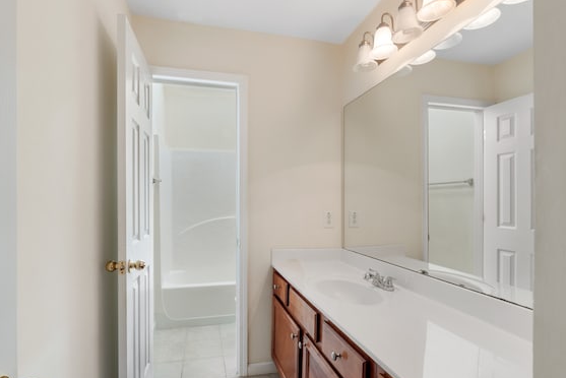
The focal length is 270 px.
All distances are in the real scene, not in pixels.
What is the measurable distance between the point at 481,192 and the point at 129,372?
1686 mm

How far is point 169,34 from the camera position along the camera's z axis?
5.84 feet

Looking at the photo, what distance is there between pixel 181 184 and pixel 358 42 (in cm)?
223

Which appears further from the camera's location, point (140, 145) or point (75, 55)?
point (140, 145)

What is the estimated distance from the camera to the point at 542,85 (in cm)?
36

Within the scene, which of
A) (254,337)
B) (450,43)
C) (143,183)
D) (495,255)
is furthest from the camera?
(254,337)

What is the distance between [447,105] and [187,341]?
98.6 inches

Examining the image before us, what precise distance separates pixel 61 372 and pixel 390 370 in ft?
3.34

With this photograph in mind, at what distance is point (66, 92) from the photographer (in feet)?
2.93

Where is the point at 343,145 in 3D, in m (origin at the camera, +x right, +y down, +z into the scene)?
(0.45, -0.32, 2.08)

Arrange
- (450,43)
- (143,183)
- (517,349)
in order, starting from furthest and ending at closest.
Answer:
1. (143,183)
2. (450,43)
3. (517,349)

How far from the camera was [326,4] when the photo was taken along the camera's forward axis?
1699 millimetres

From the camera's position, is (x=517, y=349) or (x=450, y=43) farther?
(x=450, y=43)

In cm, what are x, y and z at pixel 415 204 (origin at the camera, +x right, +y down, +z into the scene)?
(70, 9, 149)

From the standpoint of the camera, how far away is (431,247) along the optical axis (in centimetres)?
136

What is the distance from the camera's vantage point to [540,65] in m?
0.36

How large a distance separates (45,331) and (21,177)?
18.2 inches

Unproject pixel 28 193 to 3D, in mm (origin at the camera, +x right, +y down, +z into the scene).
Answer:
(-678, 13, 683)

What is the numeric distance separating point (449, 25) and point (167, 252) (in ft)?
9.75

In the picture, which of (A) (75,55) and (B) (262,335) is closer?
(A) (75,55)

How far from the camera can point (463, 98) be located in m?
1.22

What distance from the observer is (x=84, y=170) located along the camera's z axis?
1.04 m

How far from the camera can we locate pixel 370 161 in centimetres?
182
